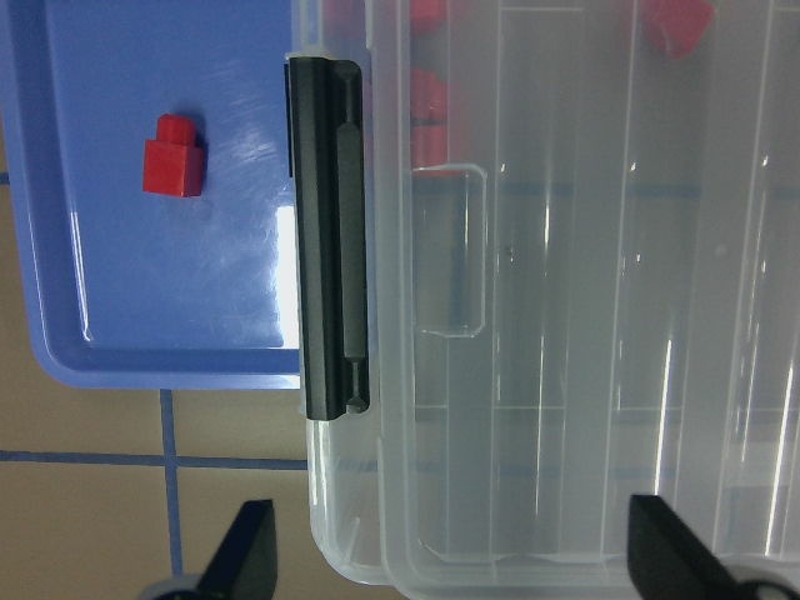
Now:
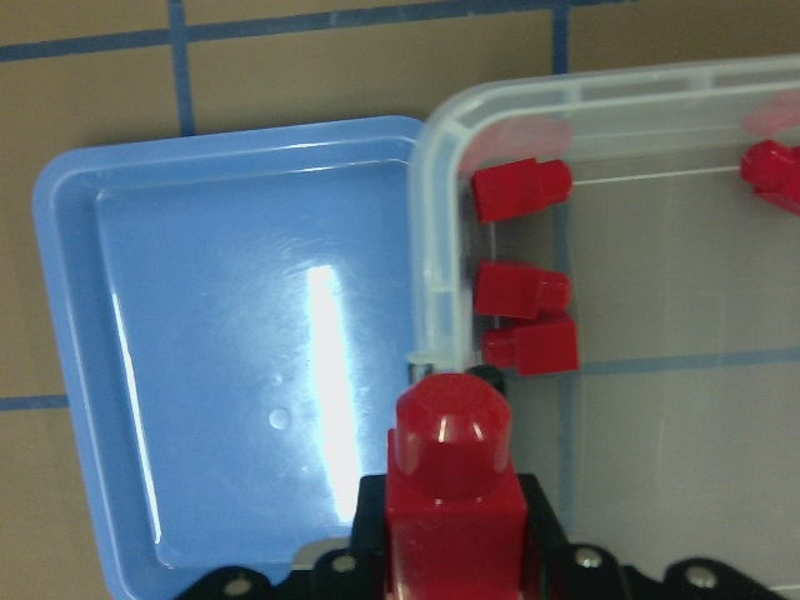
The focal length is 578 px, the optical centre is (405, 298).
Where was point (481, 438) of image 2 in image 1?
moved
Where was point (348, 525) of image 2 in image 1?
[259, 317]
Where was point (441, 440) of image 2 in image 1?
out of view
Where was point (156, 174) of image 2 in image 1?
out of view
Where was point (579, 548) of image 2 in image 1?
on the gripper
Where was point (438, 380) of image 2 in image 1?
moved
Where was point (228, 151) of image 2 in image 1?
out of view
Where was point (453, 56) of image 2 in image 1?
out of view
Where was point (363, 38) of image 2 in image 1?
out of view
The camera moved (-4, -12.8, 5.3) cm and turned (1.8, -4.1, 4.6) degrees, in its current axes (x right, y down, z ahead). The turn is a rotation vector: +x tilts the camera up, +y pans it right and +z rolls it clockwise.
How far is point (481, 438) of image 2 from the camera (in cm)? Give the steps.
In image 1: it moved, so can't triangulate
Estimated depth ≈ 13.2 cm
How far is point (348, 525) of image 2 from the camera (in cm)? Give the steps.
In image 1: (259, 317)
Lens distortion: small
Corrected for the turn = (259, 317) rotated by (-1.8, 4.1, -4.6) degrees = (305, 345)
Disparity in y = 345 − 525 = -180 px
Pixels from centre = 345 − 298 = 47 px
Depth = (focal length × move down − pixels from centre × move ahead) / disparity = (578 × (-12.8) − 47 × 5.3) / (-180) = (-7398.4 − 249.1) / (-180) = -7647.5 / (-180) = 42.5 cm
